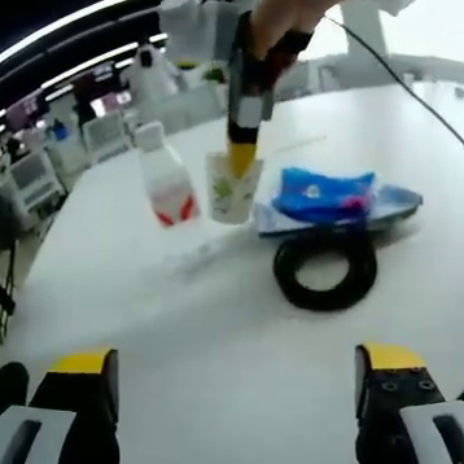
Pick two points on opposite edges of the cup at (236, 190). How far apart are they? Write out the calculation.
Actual size ≈ 5.8 cm
Endpoints: (206, 185), (255, 194)
Size in the image = √((255 − 206)² + (194 − 185)²) = 50 px
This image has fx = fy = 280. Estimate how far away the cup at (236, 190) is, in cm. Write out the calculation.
Depth = focal length × actual size / size in the image = 280 × 5.8 / 50 = 32.5 cm
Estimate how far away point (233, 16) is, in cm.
19.3
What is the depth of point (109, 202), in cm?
63.0
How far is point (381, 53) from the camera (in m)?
2.152
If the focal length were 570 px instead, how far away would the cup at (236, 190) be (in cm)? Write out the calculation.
Depth = focal length × actual size / size in the image = 570 × 5.8 / 50 = 66.1 cm
